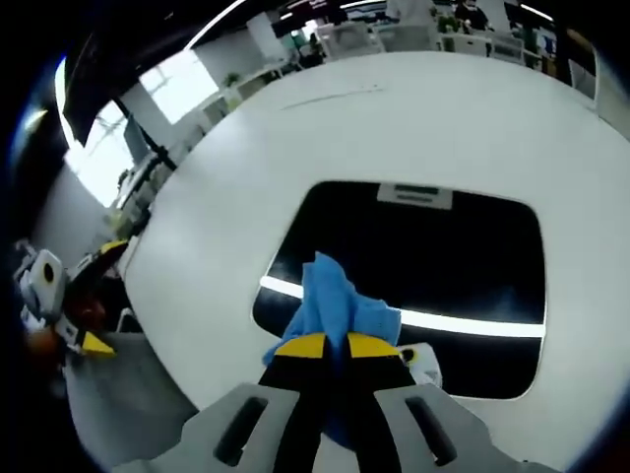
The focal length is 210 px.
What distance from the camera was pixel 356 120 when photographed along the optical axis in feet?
0.93

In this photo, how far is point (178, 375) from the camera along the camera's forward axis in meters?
0.16

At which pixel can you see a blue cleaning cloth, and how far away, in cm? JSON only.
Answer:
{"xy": [330, 301], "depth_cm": 11.7}

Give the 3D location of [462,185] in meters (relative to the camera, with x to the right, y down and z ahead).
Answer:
(0.129, -0.053, 0.160)

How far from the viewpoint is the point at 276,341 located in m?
0.15

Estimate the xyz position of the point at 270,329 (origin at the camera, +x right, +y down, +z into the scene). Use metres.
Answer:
(-0.044, 0.070, 0.151)

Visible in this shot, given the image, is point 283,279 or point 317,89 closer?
point 283,279

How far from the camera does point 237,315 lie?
0.575ft

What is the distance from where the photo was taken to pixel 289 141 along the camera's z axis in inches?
12.54

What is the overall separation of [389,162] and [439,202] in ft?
0.27

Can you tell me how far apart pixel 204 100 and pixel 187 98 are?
47.6cm

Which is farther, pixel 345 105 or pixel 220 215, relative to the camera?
pixel 345 105

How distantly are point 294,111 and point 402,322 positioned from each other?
1.535ft

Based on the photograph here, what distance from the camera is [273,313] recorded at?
0.518ft

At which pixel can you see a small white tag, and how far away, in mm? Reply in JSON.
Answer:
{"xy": [425, 365], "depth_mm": 97}

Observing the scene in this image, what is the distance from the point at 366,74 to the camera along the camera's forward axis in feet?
1.43

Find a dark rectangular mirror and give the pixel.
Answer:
(443, 256)

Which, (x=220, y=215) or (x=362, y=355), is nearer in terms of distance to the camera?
(x=362, y=355)

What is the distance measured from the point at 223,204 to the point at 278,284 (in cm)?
18.9

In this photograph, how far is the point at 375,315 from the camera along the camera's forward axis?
0.11 metres
